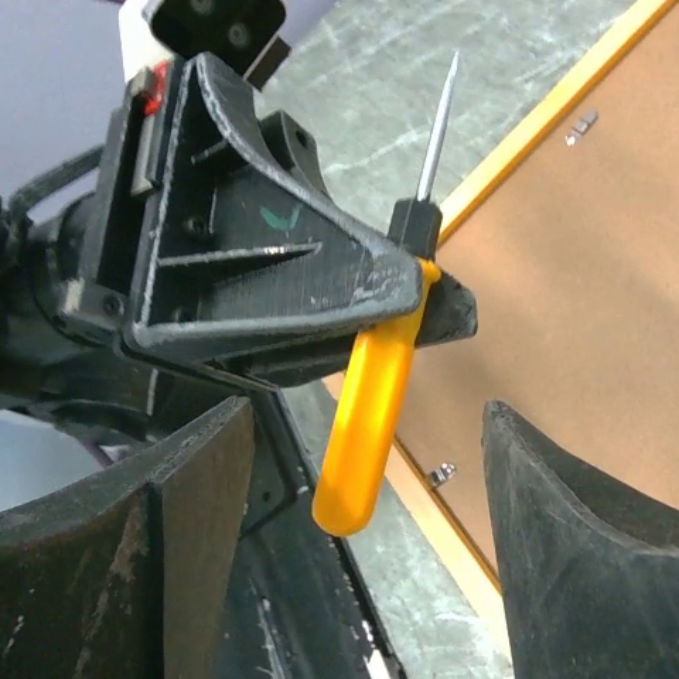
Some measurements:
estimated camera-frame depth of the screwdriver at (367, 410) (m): 0.15
